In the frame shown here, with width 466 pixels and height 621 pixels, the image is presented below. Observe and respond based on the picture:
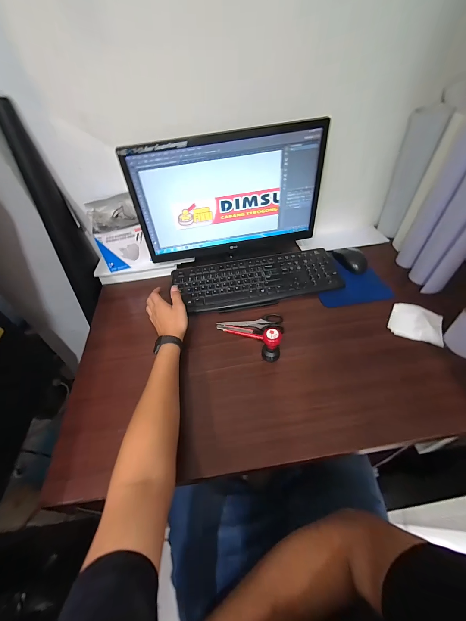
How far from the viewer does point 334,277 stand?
662 millimetres

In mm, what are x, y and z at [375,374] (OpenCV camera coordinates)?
(268, 119, 501)

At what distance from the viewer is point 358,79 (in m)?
0.616

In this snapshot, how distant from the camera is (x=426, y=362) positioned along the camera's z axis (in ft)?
1.663

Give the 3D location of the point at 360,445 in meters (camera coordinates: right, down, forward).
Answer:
(0.209, 0.221, 0.444)

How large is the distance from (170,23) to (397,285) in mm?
909

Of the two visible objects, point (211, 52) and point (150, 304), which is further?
point (211, 52)

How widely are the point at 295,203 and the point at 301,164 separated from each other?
0.088 meters

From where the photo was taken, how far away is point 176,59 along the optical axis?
643 mm

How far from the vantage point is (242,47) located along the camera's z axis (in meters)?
0.644

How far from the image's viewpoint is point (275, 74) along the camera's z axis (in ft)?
2.179

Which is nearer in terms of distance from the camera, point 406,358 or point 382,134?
point 406,358

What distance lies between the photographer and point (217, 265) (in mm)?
702

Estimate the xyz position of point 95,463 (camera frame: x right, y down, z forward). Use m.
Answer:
(-0.247, 0.270, 0.450)

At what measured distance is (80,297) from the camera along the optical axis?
0.722 meters

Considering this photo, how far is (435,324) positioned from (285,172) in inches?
18.27

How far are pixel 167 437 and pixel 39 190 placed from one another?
0.609 meters

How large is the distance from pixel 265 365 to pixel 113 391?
312mm

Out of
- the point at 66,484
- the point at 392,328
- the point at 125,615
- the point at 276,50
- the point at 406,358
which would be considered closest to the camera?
the point at 125,615

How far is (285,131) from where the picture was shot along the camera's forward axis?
19.83 inches

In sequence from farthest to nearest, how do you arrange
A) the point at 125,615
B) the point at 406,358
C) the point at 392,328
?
1. the point at 392,328
2. the point at 406,358
3. the point at 125,615

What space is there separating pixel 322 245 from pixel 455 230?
346 mm

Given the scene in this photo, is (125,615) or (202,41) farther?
(202,41)
